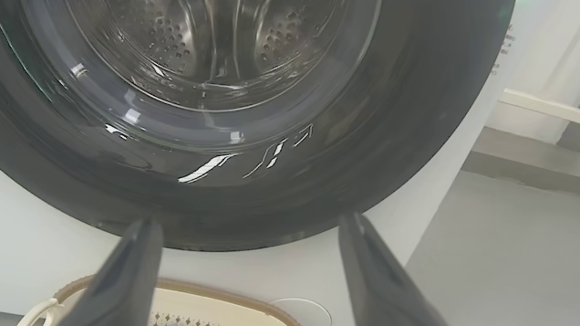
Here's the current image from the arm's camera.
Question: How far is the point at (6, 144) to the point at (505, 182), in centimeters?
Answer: 140.4 cm or so.

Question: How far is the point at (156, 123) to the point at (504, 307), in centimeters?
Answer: 78.6 cm or so.

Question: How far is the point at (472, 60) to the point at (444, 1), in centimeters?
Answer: 5.2 cm or so.

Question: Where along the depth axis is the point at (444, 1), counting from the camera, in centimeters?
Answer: The depth is 35.2 cm.

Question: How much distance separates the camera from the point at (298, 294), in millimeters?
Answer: That's 560 mm.

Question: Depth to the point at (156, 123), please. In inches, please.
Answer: Close to 17.7 in.

